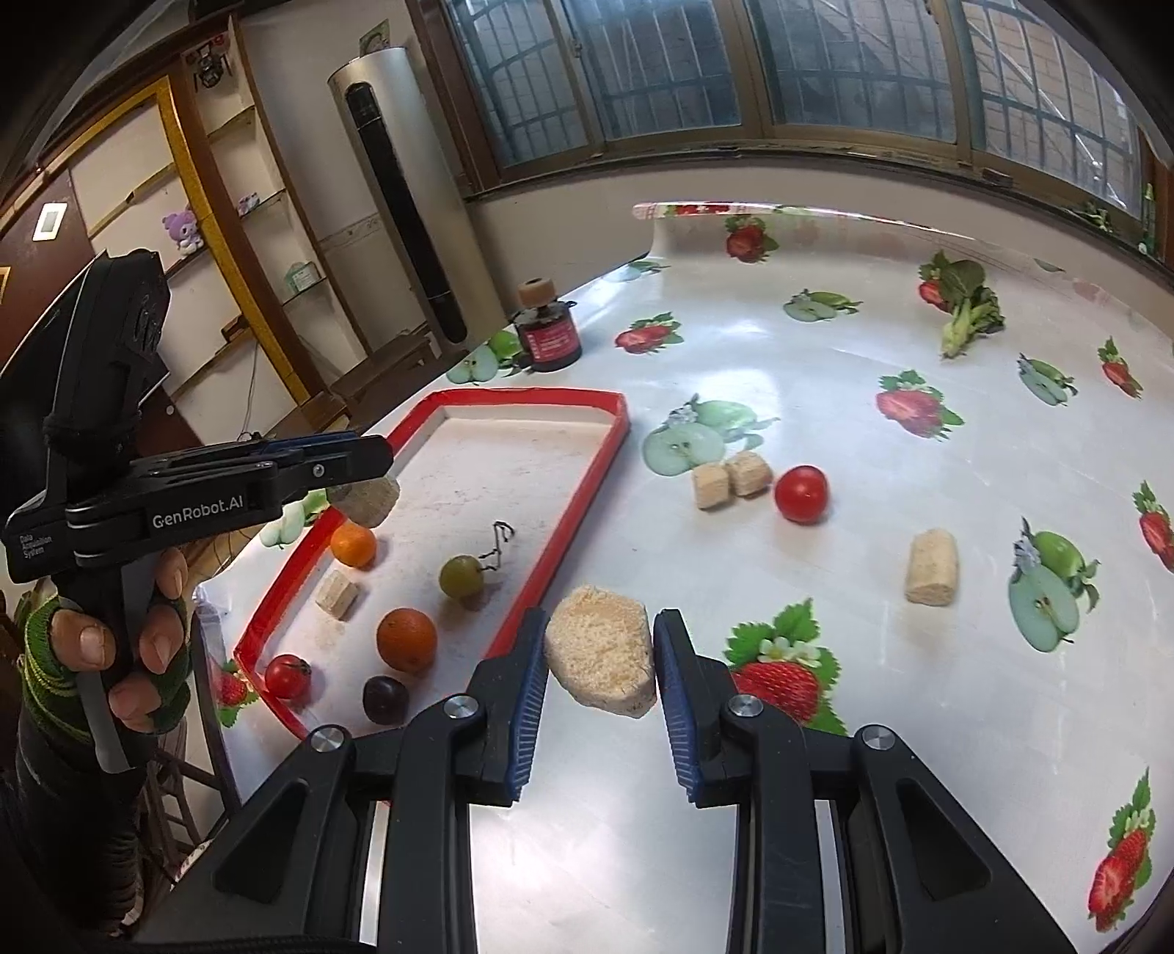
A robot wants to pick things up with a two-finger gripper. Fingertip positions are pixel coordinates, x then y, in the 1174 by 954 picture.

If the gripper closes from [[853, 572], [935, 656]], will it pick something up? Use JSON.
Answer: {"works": false, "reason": "misses"}

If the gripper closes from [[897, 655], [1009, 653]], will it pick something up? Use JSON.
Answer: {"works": false, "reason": "misses"}

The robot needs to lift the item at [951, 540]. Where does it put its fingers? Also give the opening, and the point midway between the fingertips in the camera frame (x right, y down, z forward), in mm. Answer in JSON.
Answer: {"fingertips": [[886, 567], [963, 582]], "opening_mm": 49, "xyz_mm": [175, 37, 193]}

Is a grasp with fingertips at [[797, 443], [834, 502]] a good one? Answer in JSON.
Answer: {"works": false, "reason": "slips"}

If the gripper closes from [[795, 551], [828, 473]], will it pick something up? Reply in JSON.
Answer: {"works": true}

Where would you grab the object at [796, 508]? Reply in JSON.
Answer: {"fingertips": [[755, 498], [842, 512]]}

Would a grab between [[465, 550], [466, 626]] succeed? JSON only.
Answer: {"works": true}

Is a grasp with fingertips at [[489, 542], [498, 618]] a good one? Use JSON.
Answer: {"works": false, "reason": "slips"}

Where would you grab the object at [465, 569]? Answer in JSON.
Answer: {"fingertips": [[462, 632], [473, 543]]}

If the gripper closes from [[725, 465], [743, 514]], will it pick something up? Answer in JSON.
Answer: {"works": true}

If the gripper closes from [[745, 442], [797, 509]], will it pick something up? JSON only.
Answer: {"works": false, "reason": "blocked"}

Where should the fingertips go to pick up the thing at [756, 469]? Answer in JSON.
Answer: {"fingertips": [[679, 508], [786, 473]]}

